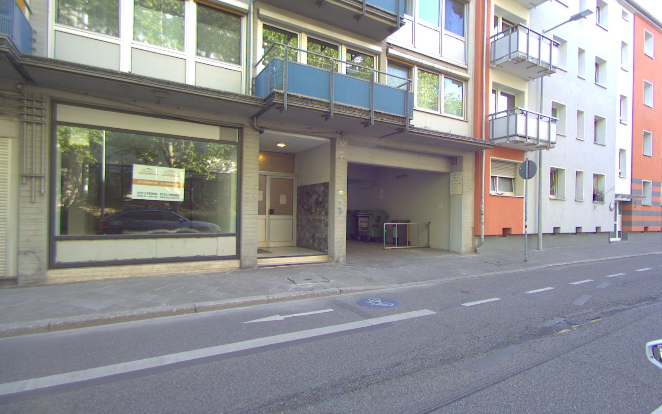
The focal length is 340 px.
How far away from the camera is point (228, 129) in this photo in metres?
8.02

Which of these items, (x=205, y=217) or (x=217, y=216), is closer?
(x=217, y=216)

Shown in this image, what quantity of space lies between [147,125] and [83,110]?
3.63ft

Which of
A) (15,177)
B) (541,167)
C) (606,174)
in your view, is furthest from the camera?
(606,174)

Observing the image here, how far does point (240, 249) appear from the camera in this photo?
320 inches

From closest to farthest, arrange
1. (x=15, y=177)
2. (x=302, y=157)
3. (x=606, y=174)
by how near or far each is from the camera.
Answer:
(x=15, y=177) < (x=302, y=157) < (x=606, y=174)

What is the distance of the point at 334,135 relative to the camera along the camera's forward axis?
31.1 ft

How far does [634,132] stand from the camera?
19.1m

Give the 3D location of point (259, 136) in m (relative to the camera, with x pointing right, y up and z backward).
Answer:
(-2.08, 1.97, -9.52)

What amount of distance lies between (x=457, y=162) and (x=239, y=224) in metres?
8.12

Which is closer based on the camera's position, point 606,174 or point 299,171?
point 299,171

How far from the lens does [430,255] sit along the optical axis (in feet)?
35.8

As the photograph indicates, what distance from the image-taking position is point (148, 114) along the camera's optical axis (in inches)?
285

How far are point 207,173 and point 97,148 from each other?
13.1 ft

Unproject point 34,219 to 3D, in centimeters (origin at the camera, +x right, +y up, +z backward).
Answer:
(-548, -18, -622)

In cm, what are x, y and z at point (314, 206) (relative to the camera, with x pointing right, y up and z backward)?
(-57, 9, -1019)

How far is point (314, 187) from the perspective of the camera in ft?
33.7

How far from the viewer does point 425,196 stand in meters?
13.8

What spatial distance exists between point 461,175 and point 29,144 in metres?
11.7

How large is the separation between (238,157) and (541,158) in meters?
12.7

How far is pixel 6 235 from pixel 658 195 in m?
30.3

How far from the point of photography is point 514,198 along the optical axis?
13.4m

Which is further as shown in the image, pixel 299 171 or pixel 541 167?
pixel 541 167
